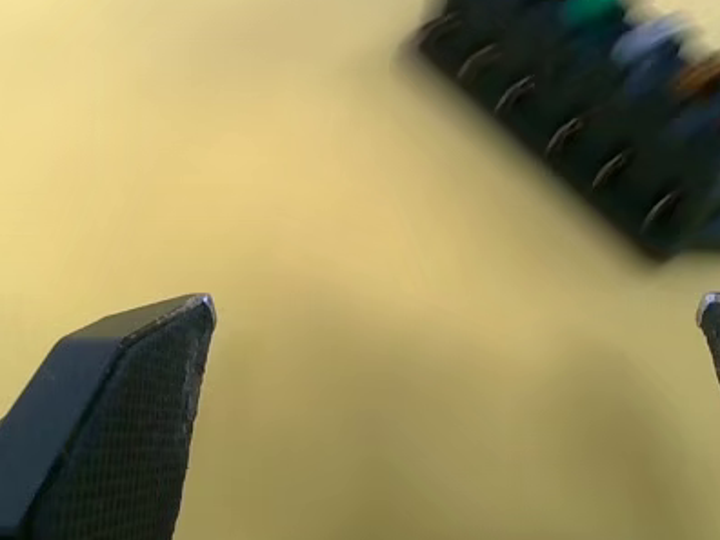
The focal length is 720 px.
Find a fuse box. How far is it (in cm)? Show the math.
Position in the image: (608, 93)
Edge pixels: (557, 174), (666, 16)
Apparent size = sqrt((666 - 557)**2 + (174 - 16)**2) = 192 px
True size ~ 4.7 cm
Depth = focal length * true size / apparent size = 720 * 4.7 / 192 = 17.6 cm
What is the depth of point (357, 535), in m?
0.10
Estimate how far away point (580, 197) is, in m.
0.18
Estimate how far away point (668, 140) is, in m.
0.16
